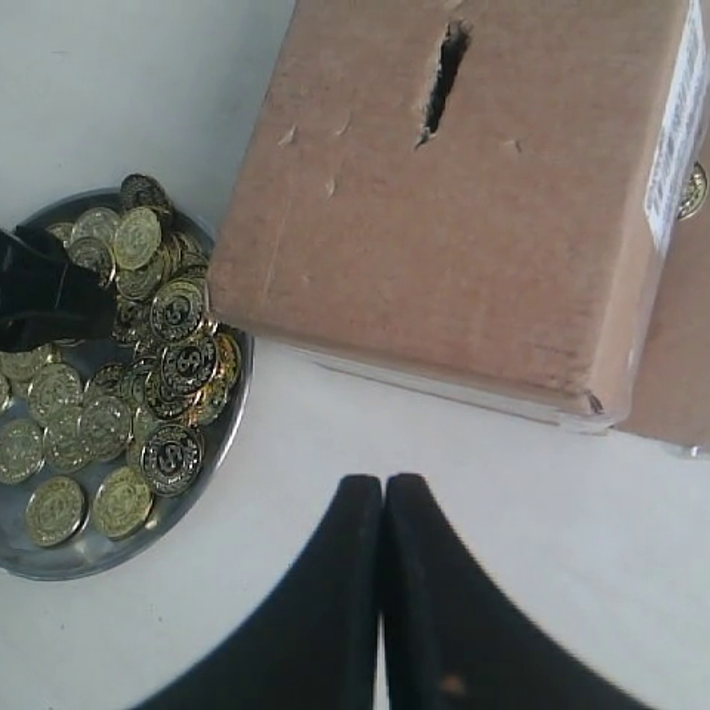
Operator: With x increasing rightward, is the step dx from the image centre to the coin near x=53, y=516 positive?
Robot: no
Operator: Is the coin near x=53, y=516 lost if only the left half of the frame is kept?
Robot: no
